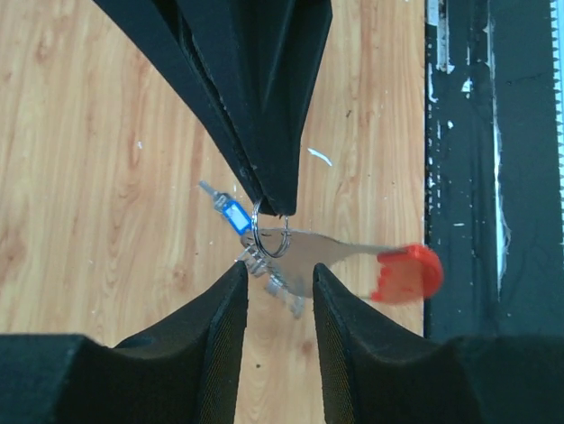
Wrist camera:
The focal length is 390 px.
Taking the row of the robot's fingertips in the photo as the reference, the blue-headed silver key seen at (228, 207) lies above it.
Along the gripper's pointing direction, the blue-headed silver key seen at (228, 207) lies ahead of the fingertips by 0.221 metres.
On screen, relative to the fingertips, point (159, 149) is higher.
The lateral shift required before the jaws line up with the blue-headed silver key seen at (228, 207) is 0.062 metres left.
